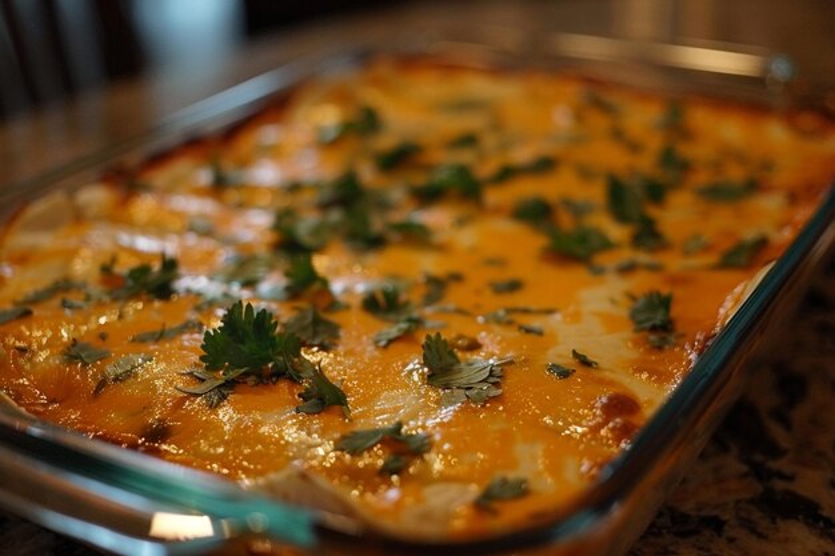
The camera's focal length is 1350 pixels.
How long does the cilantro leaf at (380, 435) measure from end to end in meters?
0.027

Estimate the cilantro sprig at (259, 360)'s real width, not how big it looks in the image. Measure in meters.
0.032

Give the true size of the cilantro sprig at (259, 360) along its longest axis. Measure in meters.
0.047

